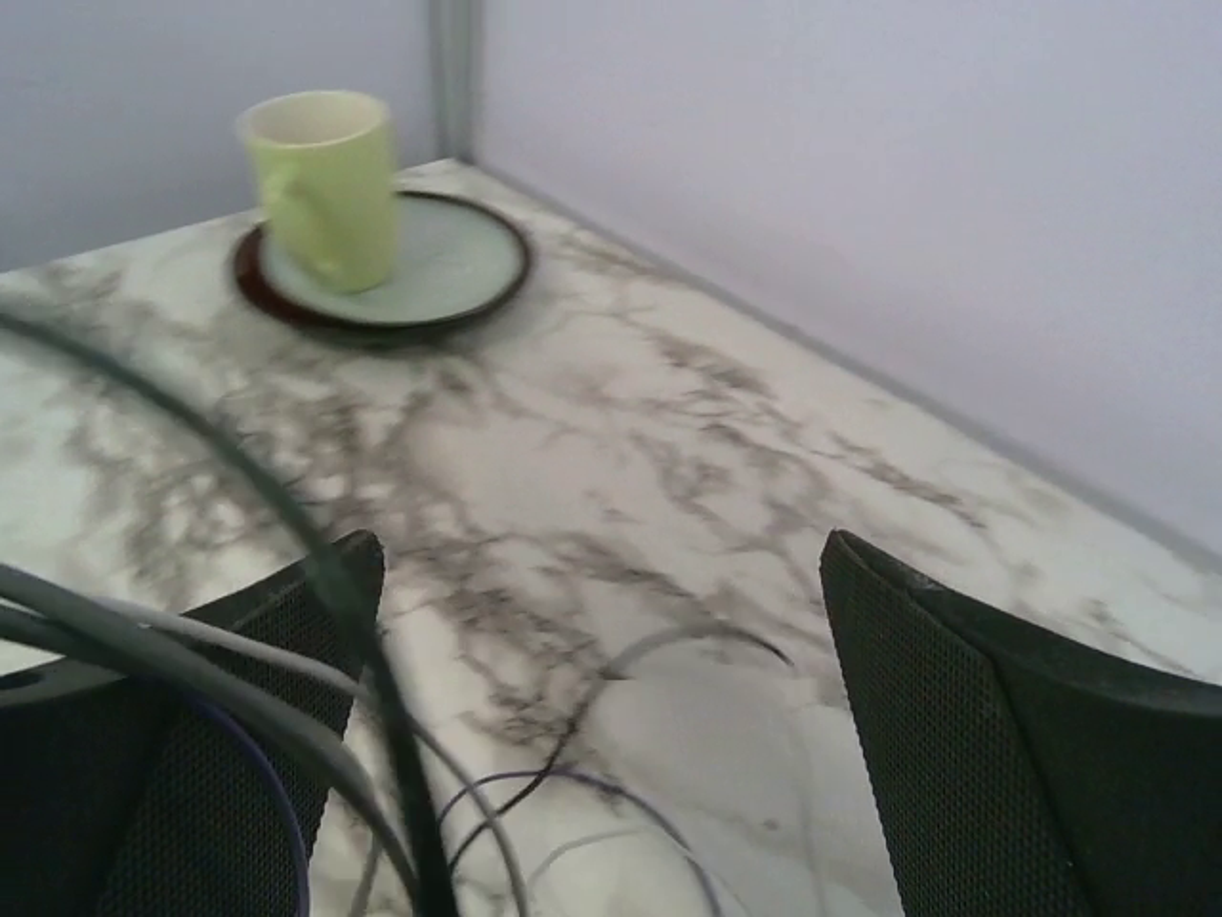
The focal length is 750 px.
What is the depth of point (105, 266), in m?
0.526
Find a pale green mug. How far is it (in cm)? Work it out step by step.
Pixel: (319, 148)
Opposite edges: (309, 93), (342, 291)
Size in the image = sqrt((342 - 309)^2 + (291 - 93)^2) = 201 px
Physical size ≈ 12.0 cm
Depth = focal length * physical size / size in the image = 750 * 12.0 / 201 = 44.8 cm
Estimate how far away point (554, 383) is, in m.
0.469
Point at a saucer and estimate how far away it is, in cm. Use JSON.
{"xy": [464, 258], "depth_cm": 52.9}
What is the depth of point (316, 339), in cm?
48.1
